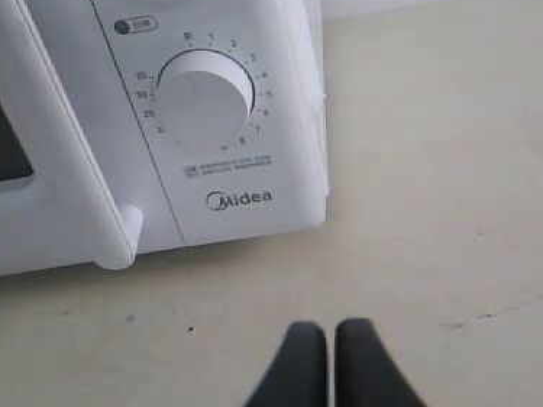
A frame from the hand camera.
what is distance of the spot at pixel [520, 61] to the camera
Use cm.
53.5 centimetres

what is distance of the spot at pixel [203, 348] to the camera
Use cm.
37.5 centimetres

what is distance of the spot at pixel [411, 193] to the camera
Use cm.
43.7 centimetres

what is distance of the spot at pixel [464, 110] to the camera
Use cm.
49.7 centimetres

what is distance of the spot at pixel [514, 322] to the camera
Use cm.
33.9 centimetres

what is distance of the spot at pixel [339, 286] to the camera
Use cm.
38.8 centimetres

